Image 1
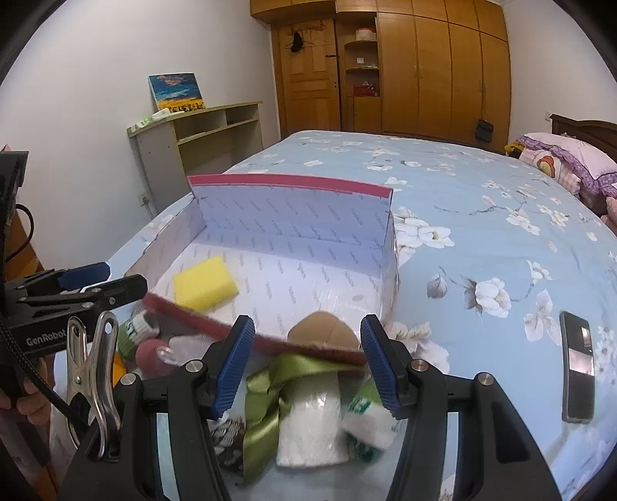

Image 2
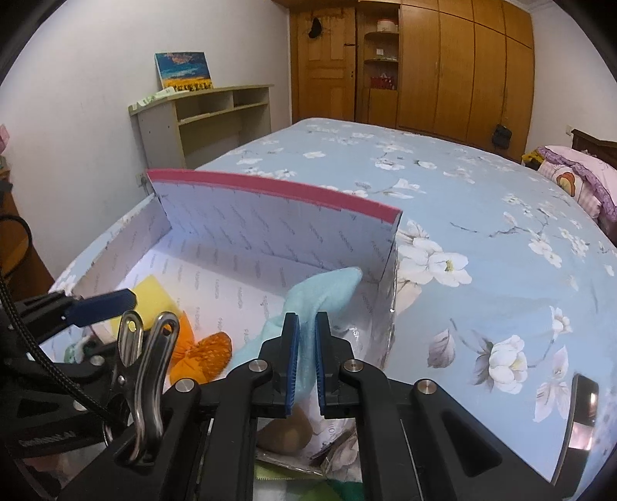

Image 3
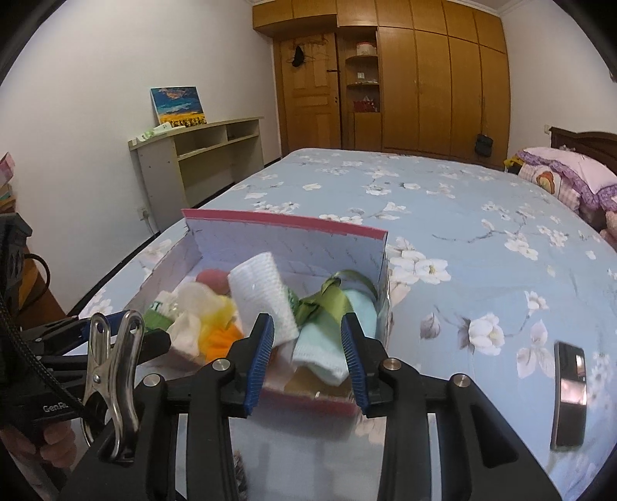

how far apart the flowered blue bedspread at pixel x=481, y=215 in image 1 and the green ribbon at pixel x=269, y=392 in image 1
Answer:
My estimate is 48.3 cm.
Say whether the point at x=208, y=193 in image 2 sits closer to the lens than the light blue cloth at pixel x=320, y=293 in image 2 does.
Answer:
no
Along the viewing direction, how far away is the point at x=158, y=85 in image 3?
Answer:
The depth is 108.2 cm.
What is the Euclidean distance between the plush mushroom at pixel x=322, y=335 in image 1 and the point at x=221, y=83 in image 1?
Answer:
Just about 249.0 cm.
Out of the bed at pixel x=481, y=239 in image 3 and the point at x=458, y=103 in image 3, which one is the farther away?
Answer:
The point at x=458, y=103 in image 3 is the farther one.
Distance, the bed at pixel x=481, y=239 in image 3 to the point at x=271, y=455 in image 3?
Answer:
Around 51.1 cm, point to point.
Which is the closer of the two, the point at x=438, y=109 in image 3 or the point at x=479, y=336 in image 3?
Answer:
It looks like the point at x=479, y=336 in image 3 is nearer.
